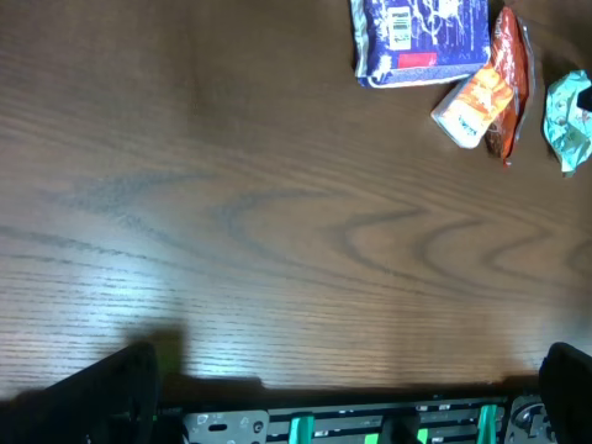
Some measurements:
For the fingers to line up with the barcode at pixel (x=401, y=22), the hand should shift 5cm right.
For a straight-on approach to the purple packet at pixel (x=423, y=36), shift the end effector 7cm right and 7cm up.
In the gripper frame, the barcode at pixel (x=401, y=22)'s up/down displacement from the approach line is 8cm up.
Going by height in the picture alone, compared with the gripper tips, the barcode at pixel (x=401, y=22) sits higher.
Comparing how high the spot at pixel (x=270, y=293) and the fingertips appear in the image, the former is higher.
